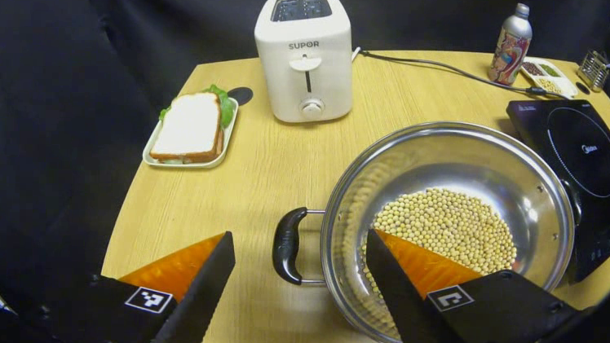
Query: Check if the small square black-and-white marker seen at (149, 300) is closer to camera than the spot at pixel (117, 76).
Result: yes
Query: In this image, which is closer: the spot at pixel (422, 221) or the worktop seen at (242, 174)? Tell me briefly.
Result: That would be the spot at pixel (422, 221).
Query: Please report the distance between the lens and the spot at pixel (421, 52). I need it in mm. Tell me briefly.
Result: It's roughly 486 mm from the lens.
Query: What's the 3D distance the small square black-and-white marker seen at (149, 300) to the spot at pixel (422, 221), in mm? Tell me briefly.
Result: Estimated: 270 mm.
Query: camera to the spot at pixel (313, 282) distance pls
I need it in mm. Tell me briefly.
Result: That's 248 mm.
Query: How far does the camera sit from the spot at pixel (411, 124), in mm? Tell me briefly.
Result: I'd estimate 364 mm.
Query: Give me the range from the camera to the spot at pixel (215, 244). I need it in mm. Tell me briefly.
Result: Roughly 137 mm.
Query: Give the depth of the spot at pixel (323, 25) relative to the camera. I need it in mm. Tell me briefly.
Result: Estimated at 264 mm.
